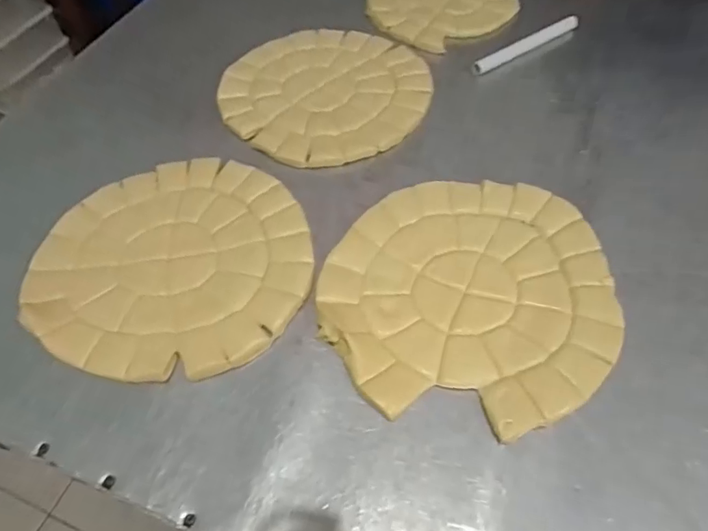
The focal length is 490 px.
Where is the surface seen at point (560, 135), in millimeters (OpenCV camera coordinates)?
(284, -178, 678)

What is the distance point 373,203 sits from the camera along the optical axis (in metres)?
0.604

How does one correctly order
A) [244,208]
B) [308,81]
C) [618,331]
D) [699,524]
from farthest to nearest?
[308,81], [244,208], [618,331], [699,524]

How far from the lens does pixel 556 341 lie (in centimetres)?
49.6

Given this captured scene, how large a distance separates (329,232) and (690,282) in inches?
15.86

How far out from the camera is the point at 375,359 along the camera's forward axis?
1.615 feet

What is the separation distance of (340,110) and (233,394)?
413 millimetres

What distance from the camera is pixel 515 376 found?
47.6cm

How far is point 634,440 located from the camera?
44.5 centimetres

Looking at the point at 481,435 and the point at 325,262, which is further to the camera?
the point at 325,262

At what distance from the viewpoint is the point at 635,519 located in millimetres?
412

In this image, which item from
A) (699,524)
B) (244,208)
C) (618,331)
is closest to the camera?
(699,524)

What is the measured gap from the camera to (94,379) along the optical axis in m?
0.489

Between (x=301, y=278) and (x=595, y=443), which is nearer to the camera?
(x=595, y=443)

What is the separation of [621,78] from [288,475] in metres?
0.750

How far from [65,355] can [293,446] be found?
250 mm

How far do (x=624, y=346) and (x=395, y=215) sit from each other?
0.281 meters

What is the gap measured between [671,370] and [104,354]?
564mm

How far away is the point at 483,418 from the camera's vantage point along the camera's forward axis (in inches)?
18.00

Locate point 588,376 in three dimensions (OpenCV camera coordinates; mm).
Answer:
(226, 106, 474)

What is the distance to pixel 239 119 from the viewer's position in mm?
693

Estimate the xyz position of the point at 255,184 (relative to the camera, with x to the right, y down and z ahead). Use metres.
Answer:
(-0.124, -0.103, 0.621)

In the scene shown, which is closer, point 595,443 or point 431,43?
point 595,443
